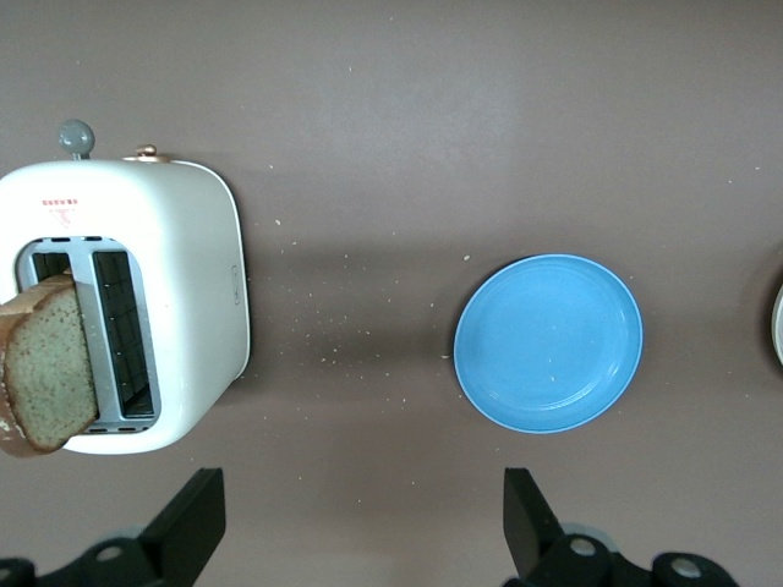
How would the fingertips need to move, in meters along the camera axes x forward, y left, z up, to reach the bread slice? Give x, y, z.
0.142, 0.217, 0.004
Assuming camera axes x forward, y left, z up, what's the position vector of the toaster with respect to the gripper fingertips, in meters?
0.157, 0.162, 0.111
